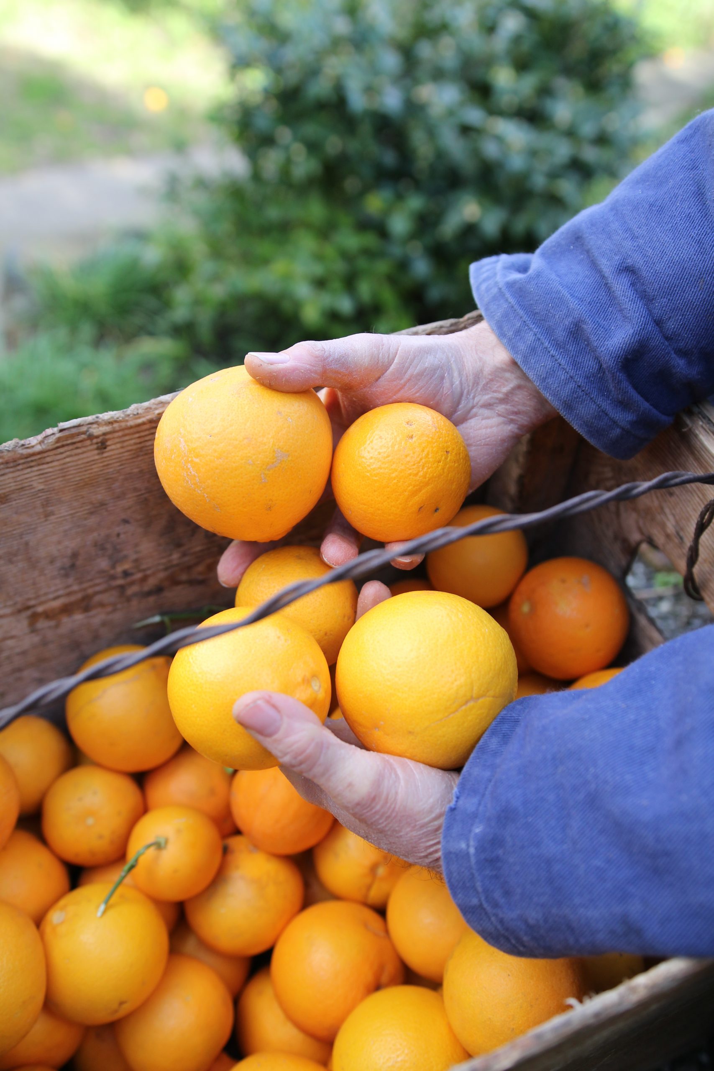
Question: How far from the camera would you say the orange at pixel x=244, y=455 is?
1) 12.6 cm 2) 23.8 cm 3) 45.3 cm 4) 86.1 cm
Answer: 3) 45.3 cm

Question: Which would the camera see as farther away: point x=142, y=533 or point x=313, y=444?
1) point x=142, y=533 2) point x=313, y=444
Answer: 1) point x=142, y=533

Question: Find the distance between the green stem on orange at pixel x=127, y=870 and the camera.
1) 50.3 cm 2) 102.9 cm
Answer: 1) 50.3 cm

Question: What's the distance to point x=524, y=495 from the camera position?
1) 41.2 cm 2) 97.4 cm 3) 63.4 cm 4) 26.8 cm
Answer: 3) 63.4 cm

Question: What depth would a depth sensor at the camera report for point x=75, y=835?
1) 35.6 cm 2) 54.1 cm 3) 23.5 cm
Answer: 2) 54.1 cm

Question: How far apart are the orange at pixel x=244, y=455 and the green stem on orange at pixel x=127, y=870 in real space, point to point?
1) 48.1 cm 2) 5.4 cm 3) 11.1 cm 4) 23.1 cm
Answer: 4) 23.1 cm

